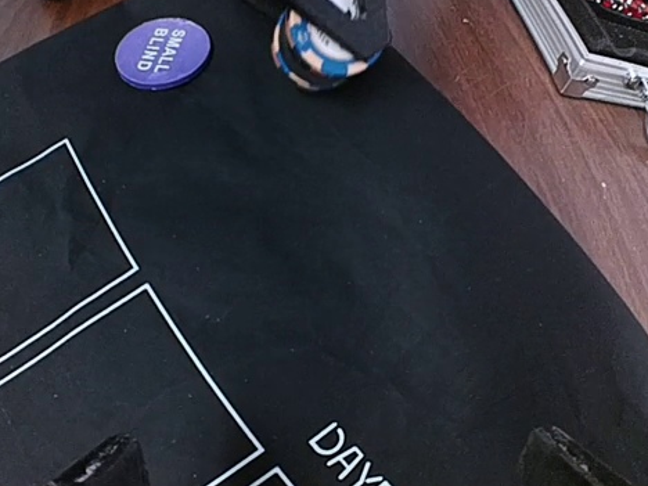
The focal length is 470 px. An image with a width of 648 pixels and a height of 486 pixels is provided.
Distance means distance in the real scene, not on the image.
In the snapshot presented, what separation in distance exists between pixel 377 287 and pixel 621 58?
0.198 m

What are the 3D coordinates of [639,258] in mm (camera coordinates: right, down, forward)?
(156, 10, 197)

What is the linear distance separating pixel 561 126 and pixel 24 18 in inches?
12.46

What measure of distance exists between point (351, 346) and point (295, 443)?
3.8 centimetres

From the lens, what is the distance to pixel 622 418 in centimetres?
15.6

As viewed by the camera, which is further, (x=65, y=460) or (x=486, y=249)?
(x=486, y=249)

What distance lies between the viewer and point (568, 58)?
0.227 meters

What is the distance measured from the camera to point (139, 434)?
13.7 centimetres

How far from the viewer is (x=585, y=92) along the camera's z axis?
236 millimetres

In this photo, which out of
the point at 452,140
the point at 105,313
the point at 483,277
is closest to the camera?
the point at 105,313

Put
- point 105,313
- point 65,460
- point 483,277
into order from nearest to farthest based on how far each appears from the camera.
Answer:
point 65,460, point 105,313, point 483,277

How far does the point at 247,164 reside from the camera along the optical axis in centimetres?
18.5

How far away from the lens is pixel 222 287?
16.2 cm

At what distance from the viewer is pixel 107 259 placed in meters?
0.161

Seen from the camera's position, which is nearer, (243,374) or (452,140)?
(243,374)

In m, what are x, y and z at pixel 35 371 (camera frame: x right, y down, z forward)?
(-0.101, 0.046, 0.139)

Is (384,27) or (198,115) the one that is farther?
(198,115)

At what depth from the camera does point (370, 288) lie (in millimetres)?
169

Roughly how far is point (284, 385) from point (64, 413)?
0.251ft

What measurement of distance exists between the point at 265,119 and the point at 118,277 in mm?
90

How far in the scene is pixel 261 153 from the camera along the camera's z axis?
0.187m

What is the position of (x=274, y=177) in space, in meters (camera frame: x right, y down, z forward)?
(-0.019, -0.026, 0.183)

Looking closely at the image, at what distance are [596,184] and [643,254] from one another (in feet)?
0.144
